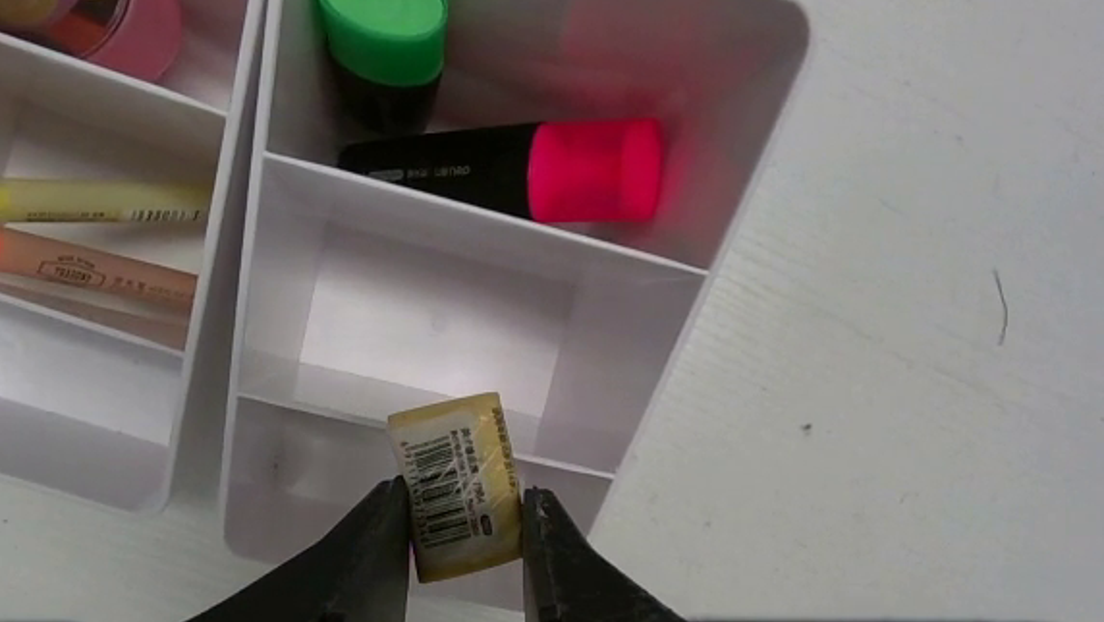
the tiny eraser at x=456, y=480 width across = 2.0 cm
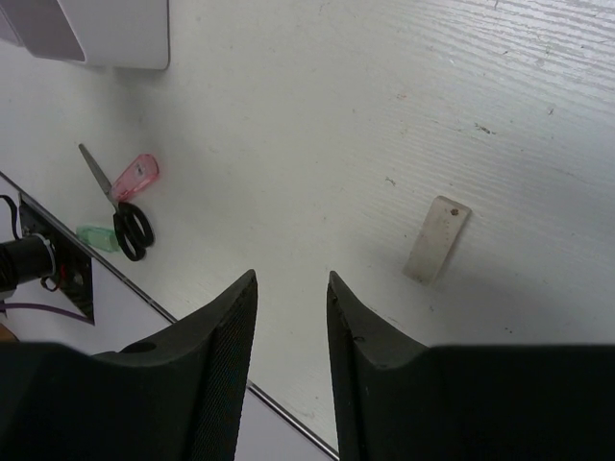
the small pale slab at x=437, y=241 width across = 2.0 cm
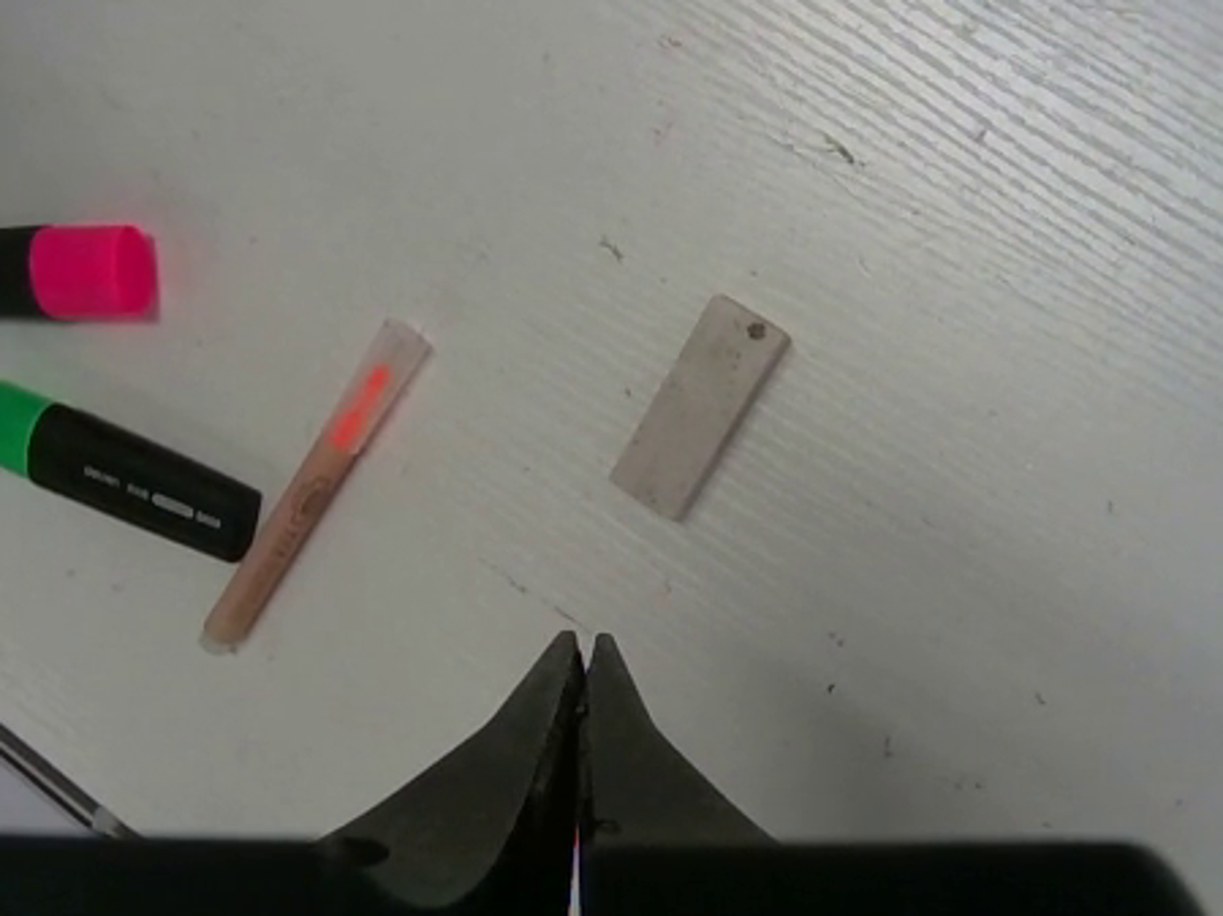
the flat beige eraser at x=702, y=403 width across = 2.2 cm
